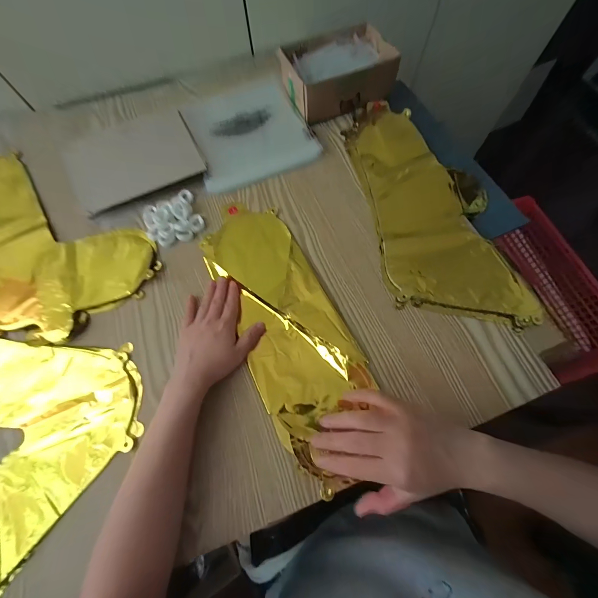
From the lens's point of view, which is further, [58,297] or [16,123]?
[16,123]

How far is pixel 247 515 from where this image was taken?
0.993 feet

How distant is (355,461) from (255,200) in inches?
15.62

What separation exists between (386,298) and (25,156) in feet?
2.287

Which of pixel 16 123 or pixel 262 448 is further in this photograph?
pixel 16 123

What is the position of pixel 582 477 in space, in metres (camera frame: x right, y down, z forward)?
(0.278, 0.174, 0.272)

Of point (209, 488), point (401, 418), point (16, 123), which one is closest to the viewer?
point (401, 418)

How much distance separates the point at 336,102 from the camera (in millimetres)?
515

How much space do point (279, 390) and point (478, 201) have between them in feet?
1.485

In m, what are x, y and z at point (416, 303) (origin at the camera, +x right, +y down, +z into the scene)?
(0.163, 0.007, 0.388)

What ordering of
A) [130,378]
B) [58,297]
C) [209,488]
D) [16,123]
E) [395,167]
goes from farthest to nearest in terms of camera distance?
[16,123]
[395,167]
[58,297]
[130,378]
[209,488]

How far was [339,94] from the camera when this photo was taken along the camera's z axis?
50.8 centimetres

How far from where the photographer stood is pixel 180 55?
584 millimetres

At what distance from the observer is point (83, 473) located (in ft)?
1.060

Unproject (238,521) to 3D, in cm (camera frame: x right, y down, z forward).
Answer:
(-6.5, 24.0, 30.1)

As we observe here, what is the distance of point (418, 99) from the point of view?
55.9 cm

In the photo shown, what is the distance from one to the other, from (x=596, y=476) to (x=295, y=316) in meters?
0.348

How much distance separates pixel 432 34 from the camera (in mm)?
503

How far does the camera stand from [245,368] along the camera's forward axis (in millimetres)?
362

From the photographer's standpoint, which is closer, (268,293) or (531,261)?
(268,293)

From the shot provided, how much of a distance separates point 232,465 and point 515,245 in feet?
3.201

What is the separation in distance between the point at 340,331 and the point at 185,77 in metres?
0.651

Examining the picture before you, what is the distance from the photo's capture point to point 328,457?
0.844 ft
